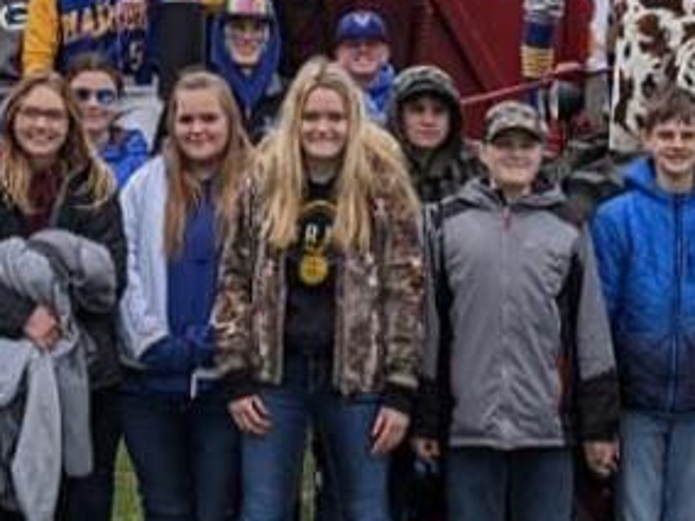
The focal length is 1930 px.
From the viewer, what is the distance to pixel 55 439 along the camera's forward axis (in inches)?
207

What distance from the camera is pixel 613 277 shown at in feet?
17.8

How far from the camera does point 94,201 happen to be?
545cm

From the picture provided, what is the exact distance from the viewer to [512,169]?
17.5ft

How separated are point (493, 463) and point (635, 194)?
2.80 feet

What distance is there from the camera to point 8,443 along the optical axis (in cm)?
531

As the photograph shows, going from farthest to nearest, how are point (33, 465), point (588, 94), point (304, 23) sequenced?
point (304, 23) > point (588, 94) > point (33, 465)

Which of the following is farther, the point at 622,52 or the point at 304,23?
the point at 304,23

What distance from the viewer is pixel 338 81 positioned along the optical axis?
529cm

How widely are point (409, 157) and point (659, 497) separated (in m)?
1.23

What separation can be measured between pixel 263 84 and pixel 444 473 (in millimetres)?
1728

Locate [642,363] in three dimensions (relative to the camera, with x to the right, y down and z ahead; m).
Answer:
(0.82, 0.28, 5.40)

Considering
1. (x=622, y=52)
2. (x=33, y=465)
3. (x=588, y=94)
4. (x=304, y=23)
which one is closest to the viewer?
(x=33, y=465)

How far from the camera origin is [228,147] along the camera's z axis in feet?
17.8

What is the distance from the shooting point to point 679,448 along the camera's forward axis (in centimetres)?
545

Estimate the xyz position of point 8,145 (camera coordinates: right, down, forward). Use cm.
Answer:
(-97, -33, 549)

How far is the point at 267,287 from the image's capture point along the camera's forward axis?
5230mm

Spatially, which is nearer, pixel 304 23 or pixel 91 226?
pixel 91 226

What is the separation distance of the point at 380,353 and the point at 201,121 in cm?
82

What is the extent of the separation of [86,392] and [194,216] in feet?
1.89

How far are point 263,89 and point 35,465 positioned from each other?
1.95 meters

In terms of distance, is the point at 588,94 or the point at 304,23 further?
the point at 304,23

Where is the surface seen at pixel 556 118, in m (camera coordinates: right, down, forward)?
(0.78, -0.53, 7.24)
